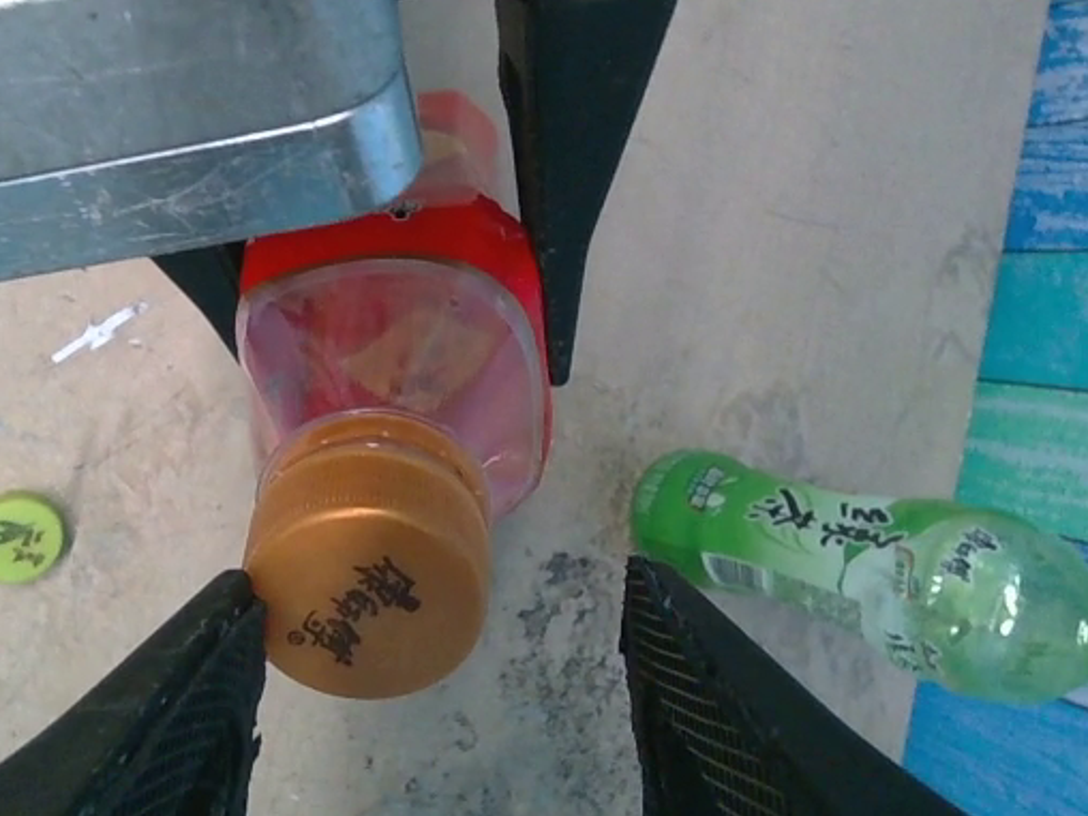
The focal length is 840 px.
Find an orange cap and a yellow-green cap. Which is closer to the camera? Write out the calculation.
Orange cap: pixel (369, 540), depth: about 9.4 cm
Yellow-green cap: pixel (16, 540), depth: about 28.2 cm
Depths: 9.4 < 28.2
Closer: orange cap
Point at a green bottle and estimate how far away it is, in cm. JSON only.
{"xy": [981, 605], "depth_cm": 27.9}
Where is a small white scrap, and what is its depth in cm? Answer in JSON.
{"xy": [97, 337], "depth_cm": 30.2}
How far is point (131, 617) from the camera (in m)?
0.311
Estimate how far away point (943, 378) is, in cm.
55.3
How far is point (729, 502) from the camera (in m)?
0.377
